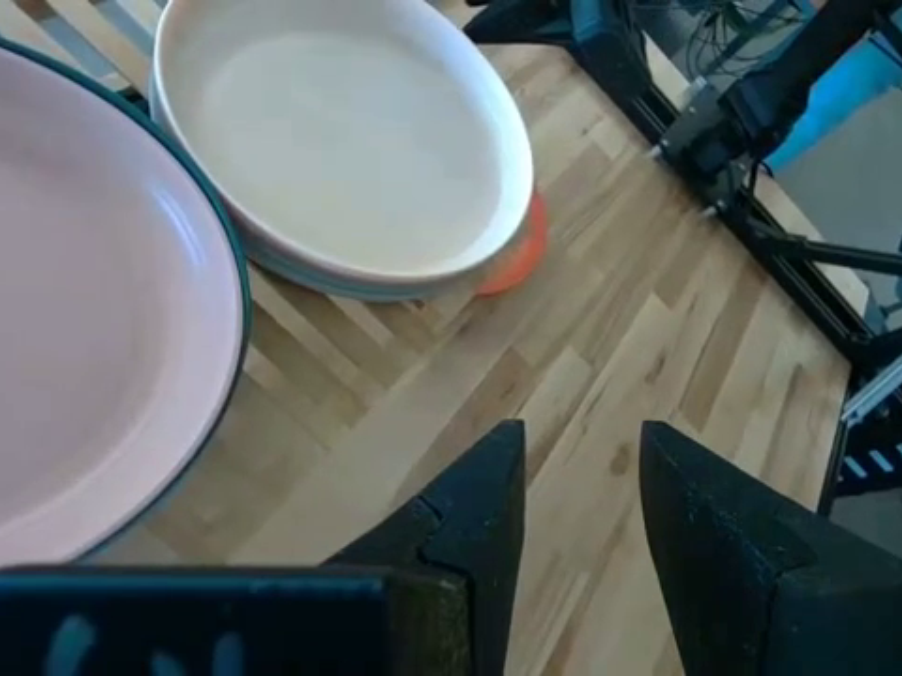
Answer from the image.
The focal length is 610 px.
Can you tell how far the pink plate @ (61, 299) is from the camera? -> Around 22.1cm.
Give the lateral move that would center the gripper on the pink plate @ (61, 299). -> Left: 18.5cm.
